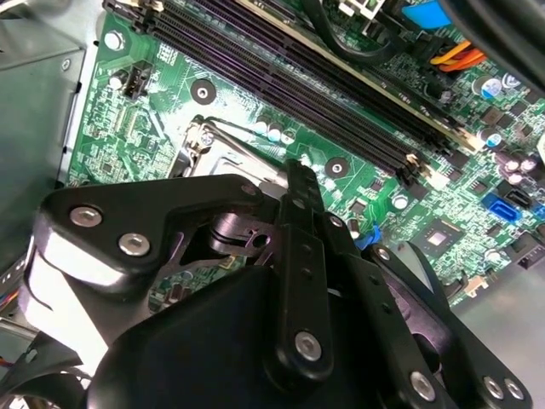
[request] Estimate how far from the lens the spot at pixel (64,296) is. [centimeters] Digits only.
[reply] 6.9
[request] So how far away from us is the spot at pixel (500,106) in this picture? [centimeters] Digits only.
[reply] 14.7
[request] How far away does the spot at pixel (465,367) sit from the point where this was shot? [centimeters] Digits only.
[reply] 8.4
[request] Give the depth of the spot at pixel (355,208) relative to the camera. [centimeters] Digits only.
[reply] 18.1
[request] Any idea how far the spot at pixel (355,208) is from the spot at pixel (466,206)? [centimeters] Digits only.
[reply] 5.8
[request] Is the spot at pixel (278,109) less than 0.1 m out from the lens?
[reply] no
